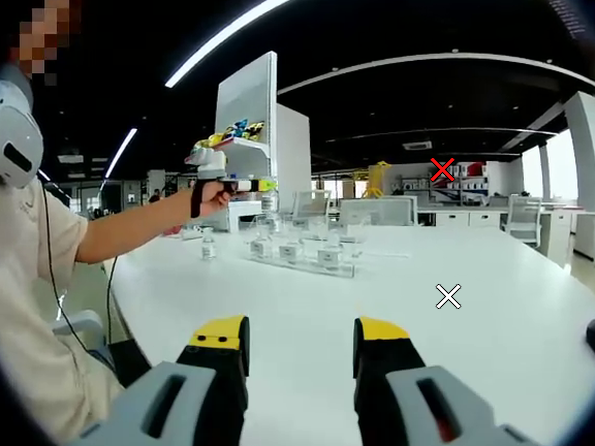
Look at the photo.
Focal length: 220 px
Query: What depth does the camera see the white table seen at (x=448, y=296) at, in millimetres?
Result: 283 millimetres
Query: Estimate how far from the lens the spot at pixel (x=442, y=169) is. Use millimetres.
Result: 4752 millimetres
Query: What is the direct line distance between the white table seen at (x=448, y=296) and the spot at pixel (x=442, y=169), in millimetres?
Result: 5948 millimetres
